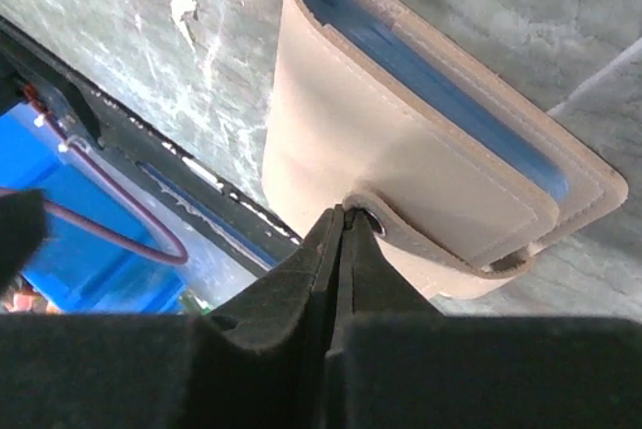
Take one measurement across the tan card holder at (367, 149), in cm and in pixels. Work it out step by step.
Actual span ≈ 8.0 cm
Edges: (276, 61), (533, 258)
Span in the image = √((533 − 276)² + (258 − 61)²) = 324 px
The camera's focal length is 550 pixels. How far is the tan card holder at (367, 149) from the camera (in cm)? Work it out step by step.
Distance = focal length × actual span ÷ span in the image = 550 × 8.0 ÷ 324 = 13.6 cm
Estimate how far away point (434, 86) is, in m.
0.114
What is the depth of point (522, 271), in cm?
14.3
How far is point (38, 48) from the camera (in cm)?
34.8
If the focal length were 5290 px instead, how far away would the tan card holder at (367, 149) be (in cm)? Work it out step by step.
Distance = focal length × actual span ÷ span in the image = 5290 × 8.0 ÷ 324 = 130.6 cm
